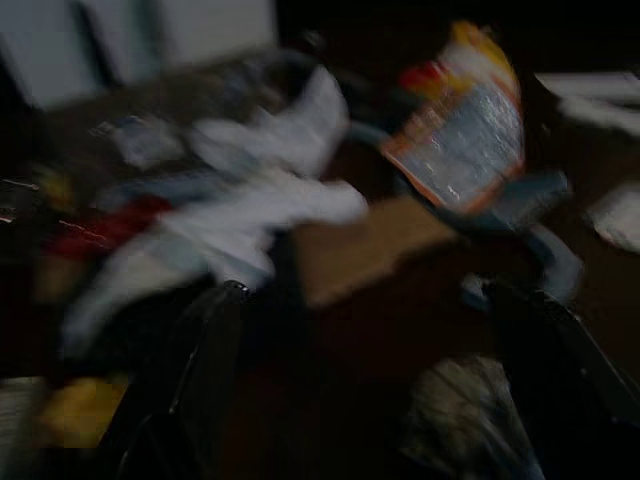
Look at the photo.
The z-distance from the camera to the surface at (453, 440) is 13.1cm.
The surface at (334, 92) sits 30.0cm from the camera.
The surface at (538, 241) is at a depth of 21.3cm.
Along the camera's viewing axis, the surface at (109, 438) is 6.5cm out.
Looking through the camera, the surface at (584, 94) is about 38.8cm away.
